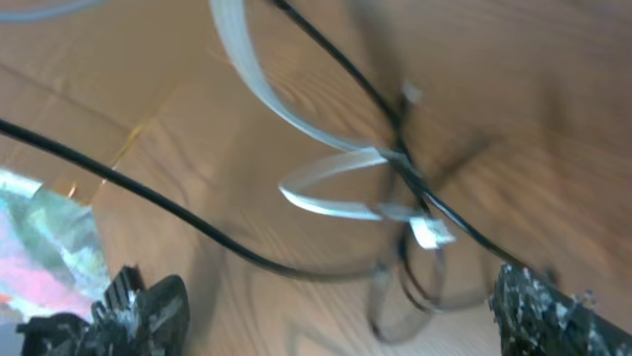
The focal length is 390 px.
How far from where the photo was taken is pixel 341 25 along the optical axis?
0.606 m

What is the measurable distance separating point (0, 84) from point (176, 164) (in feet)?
1.266

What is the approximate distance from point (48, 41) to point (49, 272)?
0.570m

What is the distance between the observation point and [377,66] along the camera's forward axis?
514mm

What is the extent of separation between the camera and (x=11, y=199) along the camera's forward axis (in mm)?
885

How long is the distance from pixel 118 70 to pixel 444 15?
2.334 ft

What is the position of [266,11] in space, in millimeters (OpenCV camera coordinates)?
(-99, -340, 791)

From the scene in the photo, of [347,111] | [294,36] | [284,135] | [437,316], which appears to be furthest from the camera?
[294,36]

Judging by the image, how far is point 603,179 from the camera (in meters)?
0.296

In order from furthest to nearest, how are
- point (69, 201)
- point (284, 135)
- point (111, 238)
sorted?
point (69, 201)
point (111, 238)
point (284, 135)

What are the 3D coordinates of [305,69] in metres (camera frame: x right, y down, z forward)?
(-0.016, -0.173, 0.618)

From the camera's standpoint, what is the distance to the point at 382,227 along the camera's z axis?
40.8 centimetres

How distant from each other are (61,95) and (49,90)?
2.3 centimetres

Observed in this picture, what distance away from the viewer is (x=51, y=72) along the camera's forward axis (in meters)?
0.807

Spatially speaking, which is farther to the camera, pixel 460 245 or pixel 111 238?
pixel 111 238

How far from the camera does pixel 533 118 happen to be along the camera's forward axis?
1.156 feet

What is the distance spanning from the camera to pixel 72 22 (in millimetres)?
783

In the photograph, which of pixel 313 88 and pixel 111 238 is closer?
pixel 313 88

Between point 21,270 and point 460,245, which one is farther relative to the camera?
point 21,270

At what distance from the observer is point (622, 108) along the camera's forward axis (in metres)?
0.307

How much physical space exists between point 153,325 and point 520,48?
1.402 feet

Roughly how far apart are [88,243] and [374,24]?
2.949 feet

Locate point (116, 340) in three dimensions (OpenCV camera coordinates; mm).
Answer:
(-34, 28, 67)
